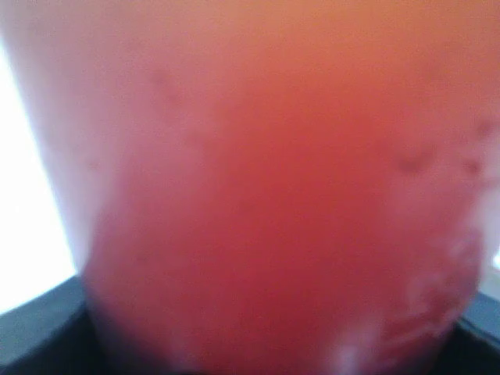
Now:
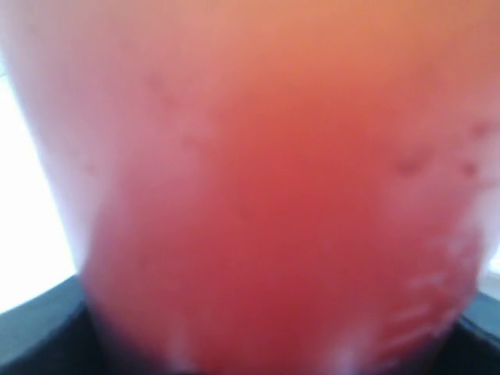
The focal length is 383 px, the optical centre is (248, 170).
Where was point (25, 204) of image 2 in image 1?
[13, 142]
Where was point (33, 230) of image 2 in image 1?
[21, 171]
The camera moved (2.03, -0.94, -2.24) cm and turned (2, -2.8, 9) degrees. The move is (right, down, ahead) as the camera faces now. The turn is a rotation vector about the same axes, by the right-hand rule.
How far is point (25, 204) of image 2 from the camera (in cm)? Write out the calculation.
Same point in image 1: (13, 142)
Lens distortion: small
Corrected for the turn = (13, 142) rotated by (-2, 2.8, -9) degrees = (38, 191)
Disparity in x = 38 − 25 = 13 px
Pixels from centre = 38 − 248 = -210 px
Depth = (focal length × move right − pixels from centre × move ahead) / disparity = (383 × 2.03 − (-210) × (-2.24)) / 13 = (777.49 − 470.4) / 13 = 307.09 / 13 = 23.6 cm
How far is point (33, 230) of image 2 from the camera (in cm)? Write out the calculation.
Same point in image 1: (21, 171)
Lens distortion: small
Corrected for the turn = (21, 171) rotated by (-2, 2.8, -9) degrees = (49, 217)
Disparity in x = 49 − 33 = 16 px
Pixels from centre = 49 − 248 = -199 px
Depth = (focal length × move right − pixels from centre × move ahead) / disparity = (383 × 2.03 − (-199) × (-2.24)) / 16 = (777.49 − 445.76) / 16 = 331.73 / 16 = 20.7 cm
